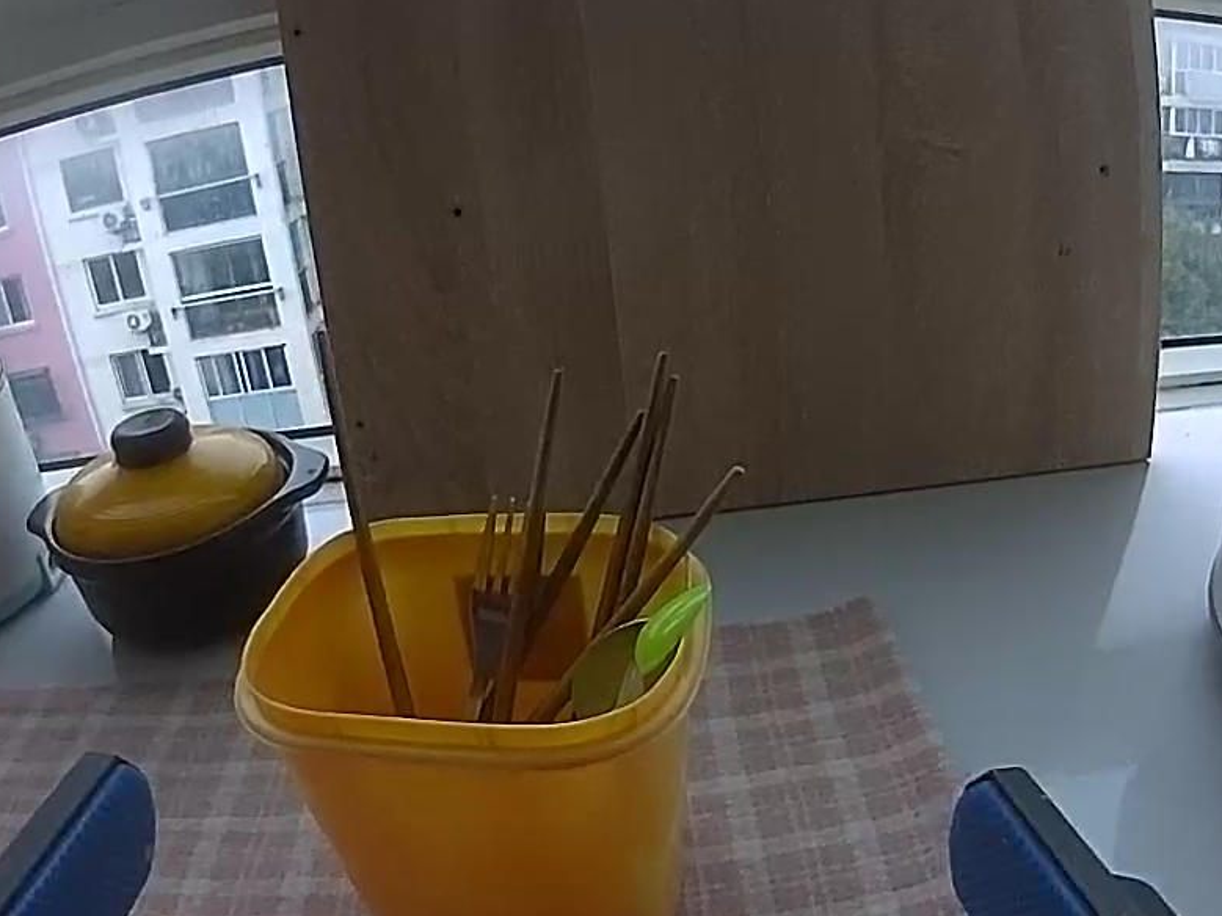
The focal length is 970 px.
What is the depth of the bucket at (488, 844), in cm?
29.4
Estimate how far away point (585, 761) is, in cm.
25.2
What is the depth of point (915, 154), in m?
0.528
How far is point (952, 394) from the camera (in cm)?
58.3
